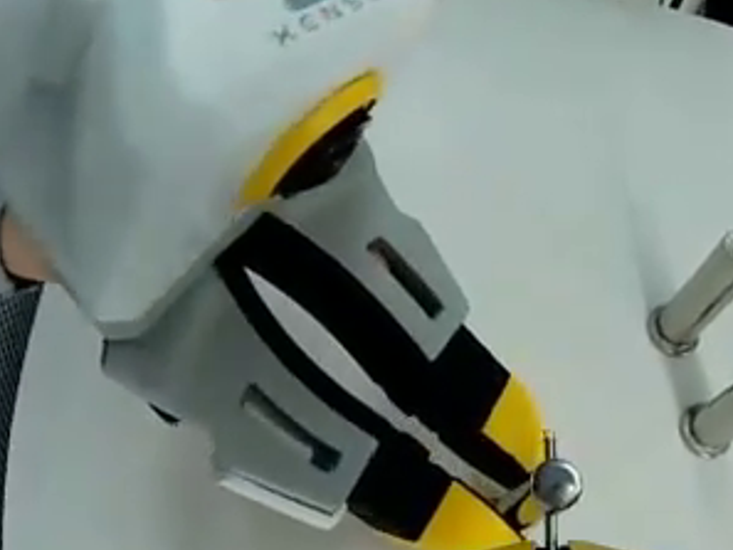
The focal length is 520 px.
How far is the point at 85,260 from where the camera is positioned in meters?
0.069

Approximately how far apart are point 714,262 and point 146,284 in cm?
18.7

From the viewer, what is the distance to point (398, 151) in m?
0.272

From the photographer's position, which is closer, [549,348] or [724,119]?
[549,348]

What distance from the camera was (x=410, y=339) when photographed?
13.5cm

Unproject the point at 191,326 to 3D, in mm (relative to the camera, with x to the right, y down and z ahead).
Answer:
(-38, 10, 107)

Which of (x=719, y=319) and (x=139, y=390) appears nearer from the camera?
(x=139, y=390)

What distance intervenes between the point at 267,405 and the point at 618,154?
0.843 feet

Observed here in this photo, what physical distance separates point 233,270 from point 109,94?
0.066m

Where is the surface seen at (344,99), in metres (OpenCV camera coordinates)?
(-0.004, -0.023, 0.068)

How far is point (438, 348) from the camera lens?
0.450 ft

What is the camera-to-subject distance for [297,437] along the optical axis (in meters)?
0.114

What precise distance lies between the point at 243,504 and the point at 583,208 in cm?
21.0

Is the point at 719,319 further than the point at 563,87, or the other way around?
the point at 563,87

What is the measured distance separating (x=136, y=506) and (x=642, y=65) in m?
0.426

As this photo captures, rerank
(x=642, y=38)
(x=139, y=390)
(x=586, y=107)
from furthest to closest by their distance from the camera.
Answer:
(x=642, y=38), (x=586, y=107), (x=139, y=390)

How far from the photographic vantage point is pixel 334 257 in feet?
0.427

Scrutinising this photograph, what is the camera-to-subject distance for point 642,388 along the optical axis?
0.192 meters

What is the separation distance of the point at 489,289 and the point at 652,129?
0.596 feet

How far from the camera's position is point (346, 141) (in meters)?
0.079

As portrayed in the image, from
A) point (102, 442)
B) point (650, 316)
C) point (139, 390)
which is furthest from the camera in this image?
point (650, 316)

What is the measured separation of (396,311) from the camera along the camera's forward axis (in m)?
0.135

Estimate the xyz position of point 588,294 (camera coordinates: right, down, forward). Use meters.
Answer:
(0.099, 0.008, 0.220)
